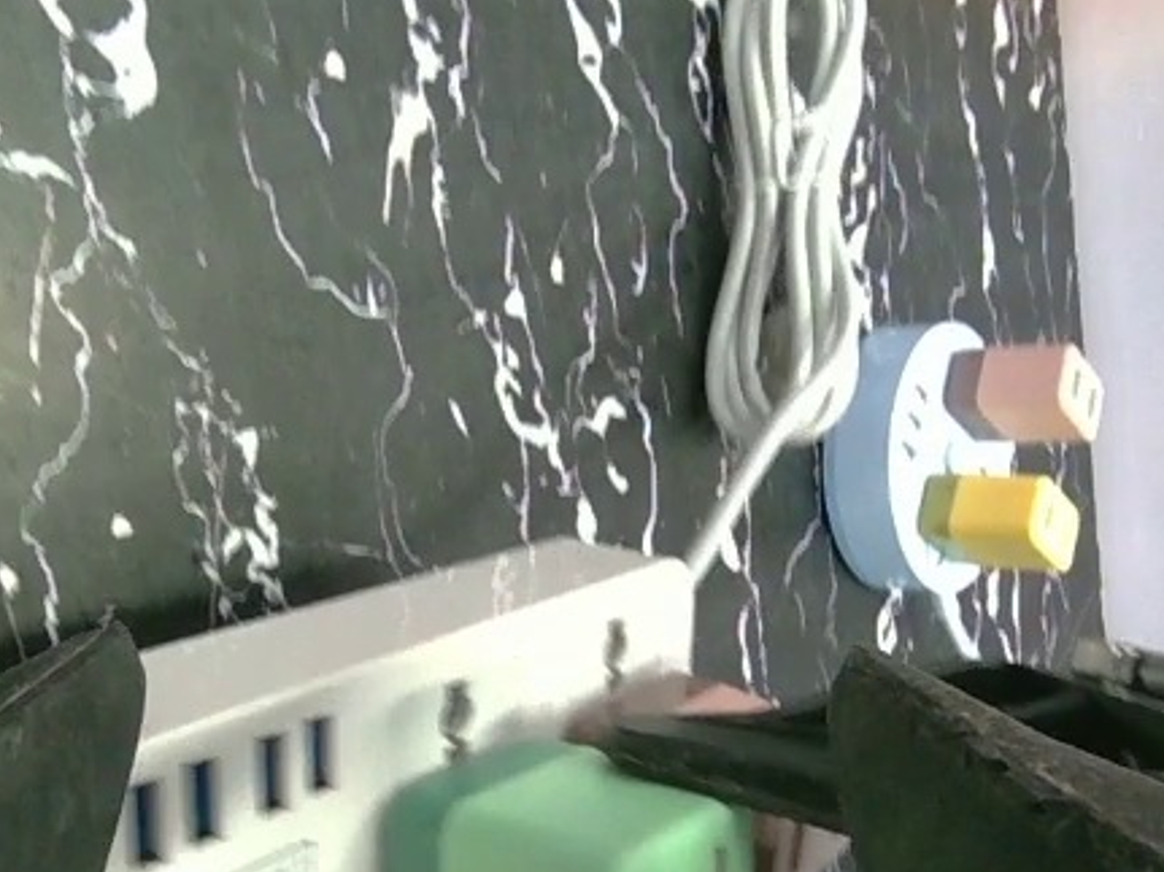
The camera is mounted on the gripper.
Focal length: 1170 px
[request] Would the white power strip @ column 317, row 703 take up more of the picture if it were relocated to the yellow cube plug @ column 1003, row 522's position?
[reply] no
[request] Which image half, right or left, should the arm drop a lid in so it shares a side with the white power strip?
[reply] left
[request] Would turning the camera left swing it away from or toward the yellow cube plug?
[reply] away from
[request] In the picture, if the yellow cube plug slid a little to the right, would the sideways gap between the yellow cube plug and the white power strip widen?
[reply] yes
[request] A rangefinder aimed at the white power strip accidentally measured the yellow cube plug instead. Is the resulting reading for the white power strip too low or too high?
[reply] too high
